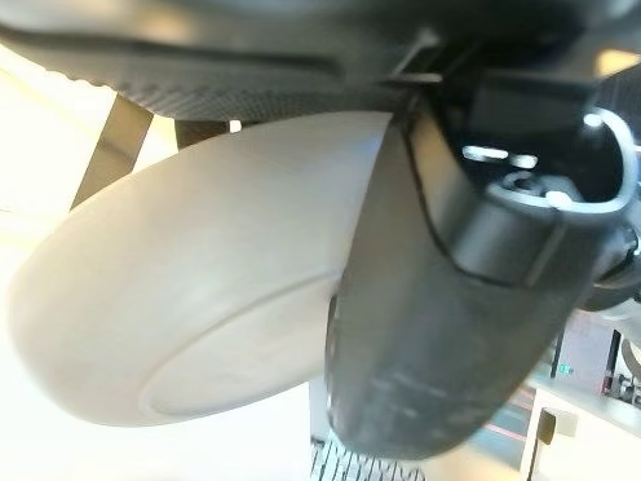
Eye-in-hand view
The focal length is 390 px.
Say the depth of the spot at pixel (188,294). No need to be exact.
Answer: ~0.09 meters
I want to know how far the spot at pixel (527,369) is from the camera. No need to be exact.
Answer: ~0.07 meters
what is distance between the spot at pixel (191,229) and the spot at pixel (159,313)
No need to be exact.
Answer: ~0.02 meters
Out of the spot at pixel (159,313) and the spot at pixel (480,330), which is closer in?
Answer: the spot at pixel (480,330)
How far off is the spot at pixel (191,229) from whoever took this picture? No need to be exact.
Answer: ~0.09 meters
